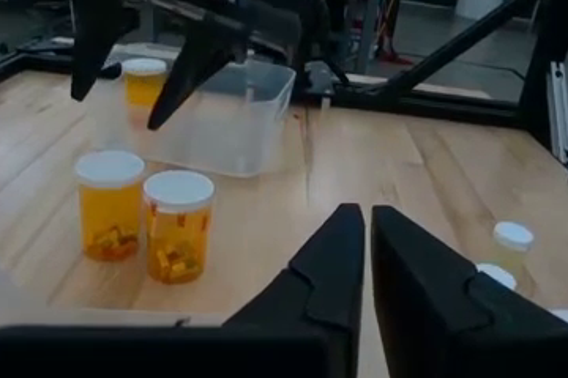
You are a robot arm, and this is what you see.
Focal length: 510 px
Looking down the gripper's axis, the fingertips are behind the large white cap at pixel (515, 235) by 22 cm.
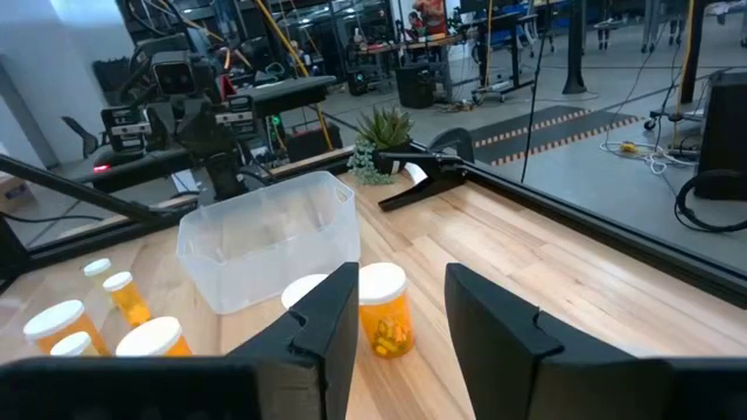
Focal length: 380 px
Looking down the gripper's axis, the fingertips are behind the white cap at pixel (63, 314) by 19 cm.
